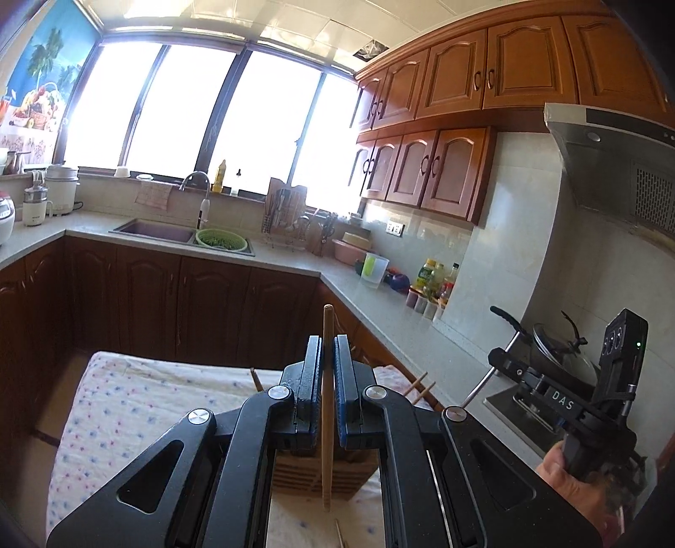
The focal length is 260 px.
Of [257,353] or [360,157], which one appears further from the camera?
[360,157]

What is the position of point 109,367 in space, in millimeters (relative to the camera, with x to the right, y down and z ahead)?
(-435, 184, 369)

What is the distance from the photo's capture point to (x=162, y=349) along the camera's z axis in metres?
1.192

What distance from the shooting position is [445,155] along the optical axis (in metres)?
1.006

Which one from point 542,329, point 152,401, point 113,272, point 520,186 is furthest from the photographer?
point 113,272

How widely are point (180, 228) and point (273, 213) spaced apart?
589 mm

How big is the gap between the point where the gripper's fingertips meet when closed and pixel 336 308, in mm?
1034

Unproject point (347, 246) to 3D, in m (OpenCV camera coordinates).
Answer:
(0.152, -0.198, 1.706)

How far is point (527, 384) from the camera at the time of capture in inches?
6.00

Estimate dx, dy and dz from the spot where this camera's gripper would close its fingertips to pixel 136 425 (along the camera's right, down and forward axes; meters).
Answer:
(-0.310, 0.210, 0.160)

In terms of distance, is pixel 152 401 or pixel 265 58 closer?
pixel 152 401

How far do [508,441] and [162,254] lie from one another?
142.9 centimetres

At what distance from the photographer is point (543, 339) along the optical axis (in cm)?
50.3

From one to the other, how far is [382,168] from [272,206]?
0.708m

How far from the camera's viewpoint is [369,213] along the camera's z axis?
2080 mm

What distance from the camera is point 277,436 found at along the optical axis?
0.212ft

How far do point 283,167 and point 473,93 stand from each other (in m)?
1.420

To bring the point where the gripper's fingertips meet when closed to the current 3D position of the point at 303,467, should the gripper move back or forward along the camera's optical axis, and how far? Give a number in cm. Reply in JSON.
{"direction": "forward", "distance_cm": 12.7}

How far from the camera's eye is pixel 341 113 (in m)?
1.805

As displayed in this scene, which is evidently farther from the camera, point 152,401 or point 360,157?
point 360,157

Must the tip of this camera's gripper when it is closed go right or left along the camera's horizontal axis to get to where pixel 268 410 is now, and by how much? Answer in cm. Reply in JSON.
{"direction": "left", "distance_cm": 1.7}

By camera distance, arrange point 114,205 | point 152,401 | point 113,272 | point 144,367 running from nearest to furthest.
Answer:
point 152,401 < point 144,367 < point 113,272 < point 114,205

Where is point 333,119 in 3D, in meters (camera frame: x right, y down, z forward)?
(0.073, -1.259, 1.808)

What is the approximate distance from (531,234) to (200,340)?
1562 mm

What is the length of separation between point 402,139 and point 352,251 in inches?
30.42

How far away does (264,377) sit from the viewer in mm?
533

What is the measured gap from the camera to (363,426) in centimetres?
6.7
